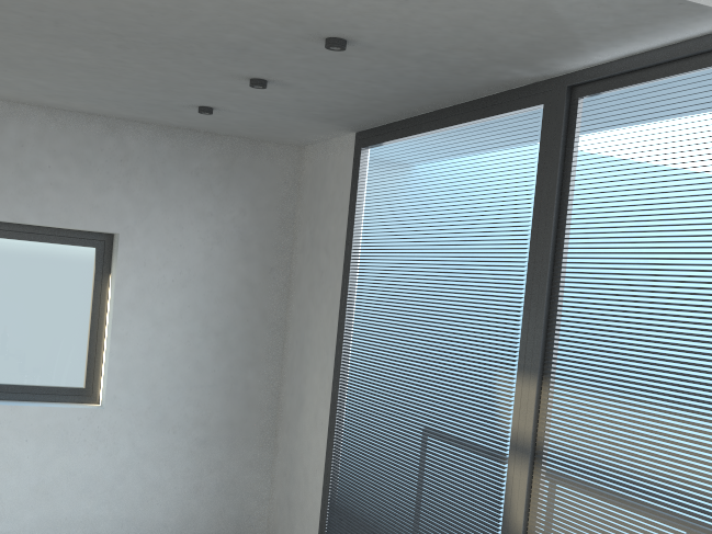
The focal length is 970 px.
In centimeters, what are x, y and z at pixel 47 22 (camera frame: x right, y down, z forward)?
(-119, -94, 381)

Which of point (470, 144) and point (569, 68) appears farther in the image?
point (470, 144)

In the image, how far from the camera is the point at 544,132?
3947mm

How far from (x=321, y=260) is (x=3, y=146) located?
2003 millimetres

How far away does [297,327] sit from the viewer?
6.29 metres

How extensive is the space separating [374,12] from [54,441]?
378cm

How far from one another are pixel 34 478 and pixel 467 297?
3107 mm

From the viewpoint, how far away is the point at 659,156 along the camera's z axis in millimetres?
3349

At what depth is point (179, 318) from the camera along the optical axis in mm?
6221

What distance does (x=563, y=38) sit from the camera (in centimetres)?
338

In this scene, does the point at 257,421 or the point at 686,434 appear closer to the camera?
the point at 686,434

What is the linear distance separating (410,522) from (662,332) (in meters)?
1.89

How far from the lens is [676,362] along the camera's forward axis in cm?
312

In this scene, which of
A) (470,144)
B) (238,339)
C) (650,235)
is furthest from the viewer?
(238,339)

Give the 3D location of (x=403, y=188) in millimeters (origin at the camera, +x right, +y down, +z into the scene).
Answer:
(246, -410, 5111)

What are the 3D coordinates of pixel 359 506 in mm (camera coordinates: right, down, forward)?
(18, 1286, 5170)

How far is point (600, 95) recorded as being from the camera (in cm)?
369

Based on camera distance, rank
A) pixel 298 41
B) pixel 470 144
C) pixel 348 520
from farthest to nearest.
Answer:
1. pixel 348 520
2. pixel 470 144
3. pixel 298 41

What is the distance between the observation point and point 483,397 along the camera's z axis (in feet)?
13.7

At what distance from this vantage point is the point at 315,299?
238 inches

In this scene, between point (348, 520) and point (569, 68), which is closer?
point (569, 68)

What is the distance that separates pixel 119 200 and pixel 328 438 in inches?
77.7

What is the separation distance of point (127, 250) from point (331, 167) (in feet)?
4.52
